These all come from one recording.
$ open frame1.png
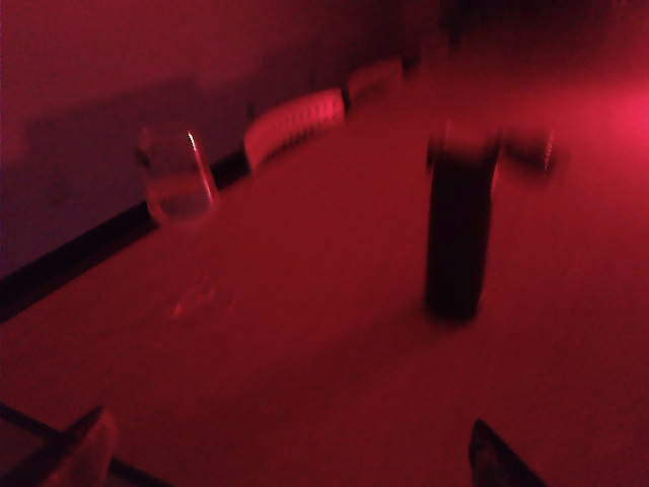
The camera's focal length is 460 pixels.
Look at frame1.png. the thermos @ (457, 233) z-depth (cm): 47
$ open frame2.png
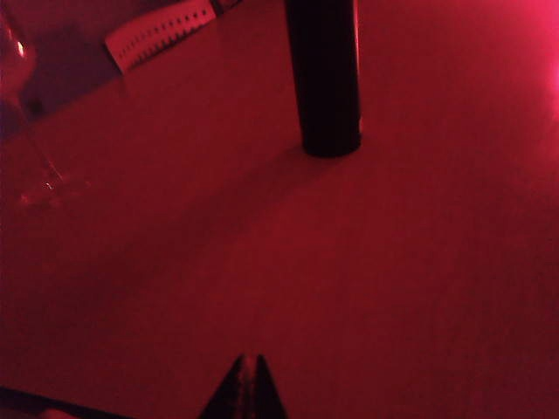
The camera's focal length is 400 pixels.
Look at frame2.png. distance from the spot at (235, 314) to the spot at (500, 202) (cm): 21
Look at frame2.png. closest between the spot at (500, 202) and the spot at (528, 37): spot at (500, 202)
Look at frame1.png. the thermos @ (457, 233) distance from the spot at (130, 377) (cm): 38
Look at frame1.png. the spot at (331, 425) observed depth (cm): 41
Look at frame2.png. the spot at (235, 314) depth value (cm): 26
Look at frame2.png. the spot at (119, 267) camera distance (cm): 32
